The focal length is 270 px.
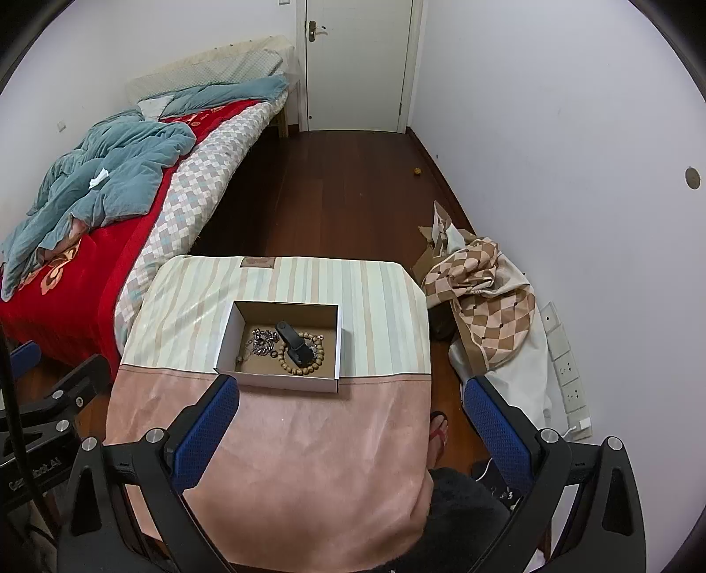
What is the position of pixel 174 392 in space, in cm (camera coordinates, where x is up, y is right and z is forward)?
(-16.2, -30.8, 38.3)

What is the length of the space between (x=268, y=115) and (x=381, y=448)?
1.64m

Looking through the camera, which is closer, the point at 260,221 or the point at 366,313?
the point at 366,313

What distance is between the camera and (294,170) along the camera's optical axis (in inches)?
63.81

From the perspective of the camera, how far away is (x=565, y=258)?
0.62 metres

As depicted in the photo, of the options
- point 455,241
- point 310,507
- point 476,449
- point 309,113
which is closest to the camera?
point 310,507

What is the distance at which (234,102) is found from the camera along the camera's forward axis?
4.080 ft

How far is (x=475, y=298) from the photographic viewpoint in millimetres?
843

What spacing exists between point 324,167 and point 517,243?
1.30 meters

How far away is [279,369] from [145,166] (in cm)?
77.8

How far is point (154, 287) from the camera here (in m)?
0.50

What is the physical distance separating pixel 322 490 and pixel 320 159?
190.0cm

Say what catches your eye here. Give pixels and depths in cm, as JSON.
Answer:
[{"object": "box", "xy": [283, 382], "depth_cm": 37.6}, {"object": "table", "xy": [309, 463], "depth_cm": 34.3}]

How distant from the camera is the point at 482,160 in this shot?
3.395ft

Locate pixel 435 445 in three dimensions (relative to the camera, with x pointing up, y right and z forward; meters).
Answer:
(-0.429, 0.247, 0.687)

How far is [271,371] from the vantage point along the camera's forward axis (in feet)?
1.38

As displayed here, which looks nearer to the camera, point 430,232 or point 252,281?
point 252,281

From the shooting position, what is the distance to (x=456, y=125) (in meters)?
1.21
